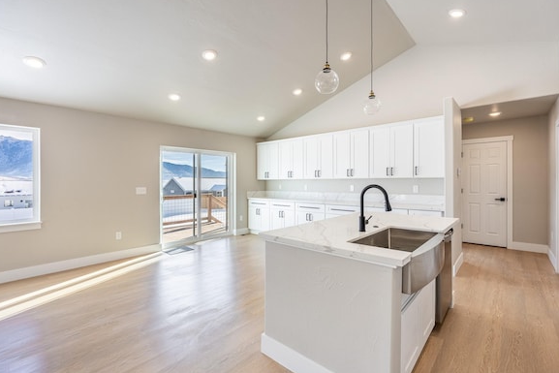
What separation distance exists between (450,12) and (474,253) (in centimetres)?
386

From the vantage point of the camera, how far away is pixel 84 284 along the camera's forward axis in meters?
3.55

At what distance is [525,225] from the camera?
478 cm

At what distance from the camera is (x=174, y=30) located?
9.58 ft

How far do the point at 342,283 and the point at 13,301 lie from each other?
3.70 m

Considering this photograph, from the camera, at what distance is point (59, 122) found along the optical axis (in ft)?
13.2

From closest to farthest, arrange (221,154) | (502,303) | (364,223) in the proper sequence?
(364,223)
(502,303)
(221,154)

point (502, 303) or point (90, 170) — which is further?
point (90, 170)

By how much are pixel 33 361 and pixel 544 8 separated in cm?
570

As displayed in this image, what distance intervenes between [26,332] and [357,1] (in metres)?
4.77

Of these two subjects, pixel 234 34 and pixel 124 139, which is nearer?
pixel 234 34

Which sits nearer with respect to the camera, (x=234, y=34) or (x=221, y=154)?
(x=234, y=34)

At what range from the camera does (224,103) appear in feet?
15.7

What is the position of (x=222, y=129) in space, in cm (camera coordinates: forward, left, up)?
(596, 126, 127)

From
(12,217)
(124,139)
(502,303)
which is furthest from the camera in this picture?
(124,139)

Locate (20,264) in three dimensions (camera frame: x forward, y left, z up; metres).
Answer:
(3.78, 3.54, -1.07)

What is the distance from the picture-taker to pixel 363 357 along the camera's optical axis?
155 cm

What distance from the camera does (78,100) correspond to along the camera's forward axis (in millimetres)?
3925

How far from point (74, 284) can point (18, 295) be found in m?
0.51

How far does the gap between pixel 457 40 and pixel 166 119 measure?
4988mm

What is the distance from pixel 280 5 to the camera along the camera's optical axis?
9.62ft

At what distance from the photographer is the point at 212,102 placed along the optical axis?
4669mm

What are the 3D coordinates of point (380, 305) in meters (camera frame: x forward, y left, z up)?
(1.47, -0.54, -0.64)
